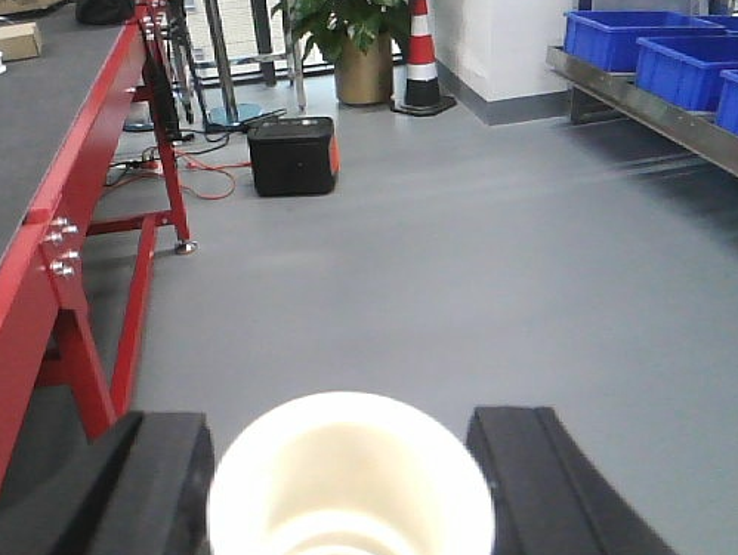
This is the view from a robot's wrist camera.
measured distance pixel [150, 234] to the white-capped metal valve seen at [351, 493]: 223.1 centimeters
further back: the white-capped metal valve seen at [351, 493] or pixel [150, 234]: Pixel [150, 234]
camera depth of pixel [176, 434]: 10.8 centimeters
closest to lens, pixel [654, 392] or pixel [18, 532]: Pixel [18, 532]
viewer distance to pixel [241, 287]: 218.4 centimeters
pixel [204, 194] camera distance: 274.4 centimeters
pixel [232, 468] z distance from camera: 10.1 centimeters
